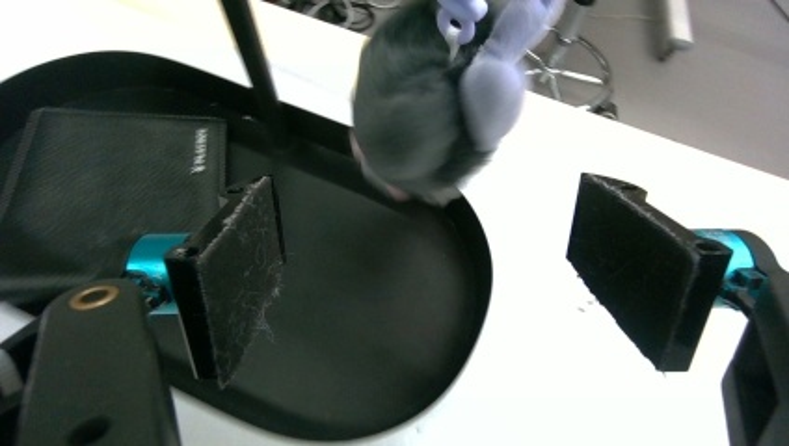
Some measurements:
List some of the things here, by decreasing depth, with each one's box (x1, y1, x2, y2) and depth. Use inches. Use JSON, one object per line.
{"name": "office chair", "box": [527, 0, 616, 119], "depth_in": 41.3}
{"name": "black tray", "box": [0, 52, 491, 440], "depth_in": 8.4}
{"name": "black wallet", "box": [0, 108, 227, 307], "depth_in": 7.7}

